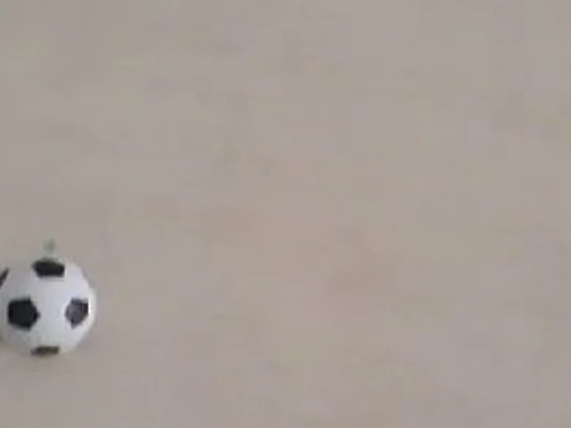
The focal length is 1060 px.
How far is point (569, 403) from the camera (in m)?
0.38
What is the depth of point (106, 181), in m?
0.41
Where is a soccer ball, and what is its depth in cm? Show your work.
Position in the image: (42, 308)
Endpoints: (27, 263), (59, 354)
Apparent size = √((59 − 27)² + (354 − 263)²) = 96 px
True size ≈ 3.2 cm
Depth = focal length × true size / apparent size = 1060 × 3.2 / 96 = 35.3 cm
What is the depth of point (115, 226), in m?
0.40
